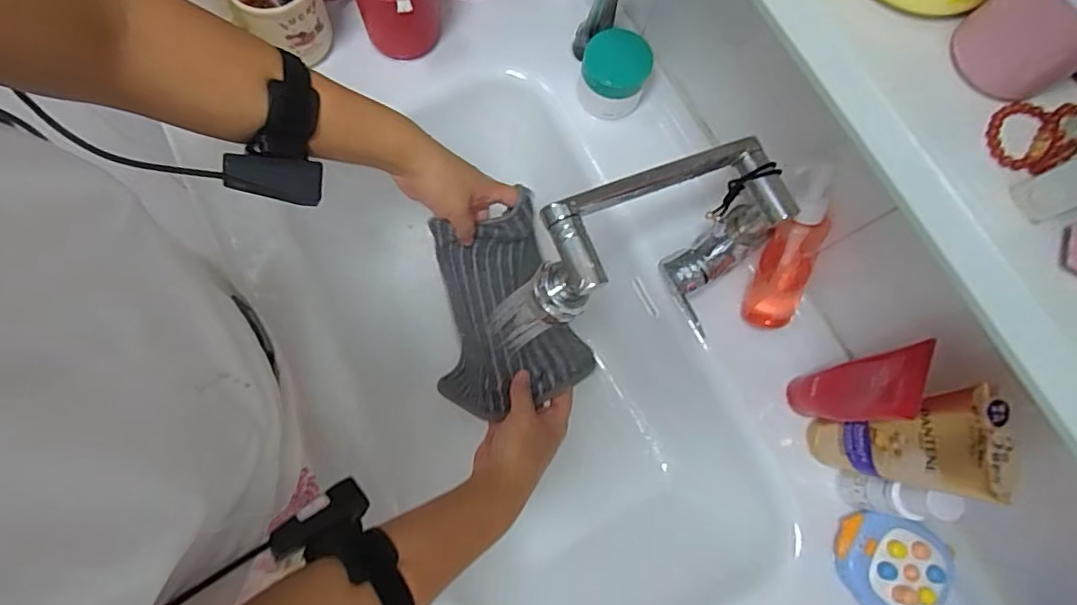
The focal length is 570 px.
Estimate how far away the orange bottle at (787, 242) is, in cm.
50.4
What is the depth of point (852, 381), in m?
0.46
